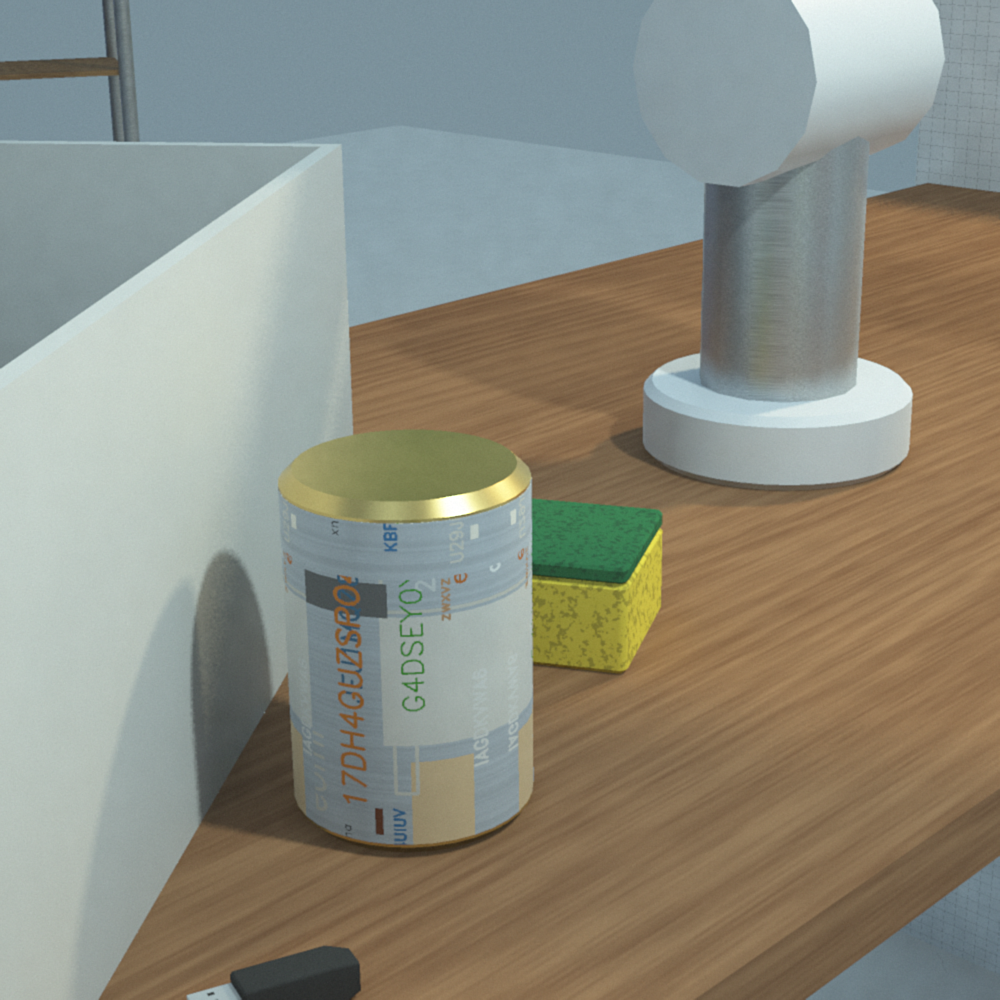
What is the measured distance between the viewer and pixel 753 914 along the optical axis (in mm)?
515

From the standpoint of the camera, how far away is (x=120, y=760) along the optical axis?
491mm

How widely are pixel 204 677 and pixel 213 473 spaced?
62mm

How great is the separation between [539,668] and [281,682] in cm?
9.2

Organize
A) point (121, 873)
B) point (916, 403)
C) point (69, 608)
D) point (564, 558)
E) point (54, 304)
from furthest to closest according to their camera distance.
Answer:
point (916, 403)
point (54, 304)
point (564, 558)
point (121, 873)
point (69, 608)

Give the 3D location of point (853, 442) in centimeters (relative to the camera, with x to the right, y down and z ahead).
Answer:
(16.0, -2.6, 84.1)

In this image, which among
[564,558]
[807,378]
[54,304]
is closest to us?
[564,558]

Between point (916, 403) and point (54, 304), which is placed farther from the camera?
point (916, 403)

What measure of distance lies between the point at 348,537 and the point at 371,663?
3.8 cm

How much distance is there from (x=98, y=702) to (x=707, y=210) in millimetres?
469

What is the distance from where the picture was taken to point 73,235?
0.74 m

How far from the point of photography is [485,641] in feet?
1.74

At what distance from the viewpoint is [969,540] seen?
0.78 m

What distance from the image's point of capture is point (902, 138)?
2.844 ft

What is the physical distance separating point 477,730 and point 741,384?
1.195ft

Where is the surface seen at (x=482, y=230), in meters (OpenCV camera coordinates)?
(-0.048, -0.733, 5.052)

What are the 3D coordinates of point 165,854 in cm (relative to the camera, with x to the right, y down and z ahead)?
(-9.6, 10.2, 53.3)

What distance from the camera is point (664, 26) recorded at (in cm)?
81.8

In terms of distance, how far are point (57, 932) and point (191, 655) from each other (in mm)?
118

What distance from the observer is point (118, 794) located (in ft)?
1.61

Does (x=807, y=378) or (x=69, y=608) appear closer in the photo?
(x=69, y=608)

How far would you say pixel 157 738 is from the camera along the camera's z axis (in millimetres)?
522

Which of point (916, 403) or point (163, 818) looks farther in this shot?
point (916, 403)
